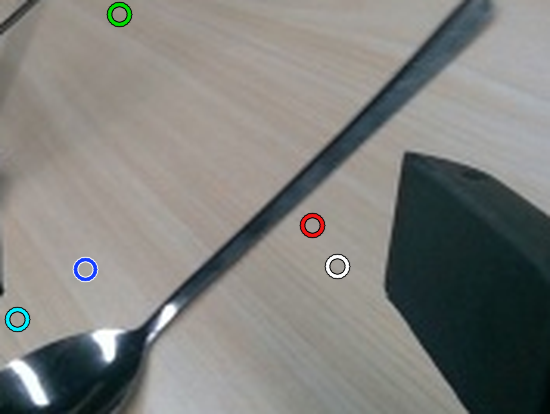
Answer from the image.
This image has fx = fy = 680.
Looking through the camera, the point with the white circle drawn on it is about 177 mm away.
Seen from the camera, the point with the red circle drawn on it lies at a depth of 186 mm.
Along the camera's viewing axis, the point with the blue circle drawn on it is 209 mm out.
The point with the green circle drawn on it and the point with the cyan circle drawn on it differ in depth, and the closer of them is the point with the cyan circle drawn on it.
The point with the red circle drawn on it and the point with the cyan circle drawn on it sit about 99 mm from each other.
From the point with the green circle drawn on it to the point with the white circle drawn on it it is 160 mm.
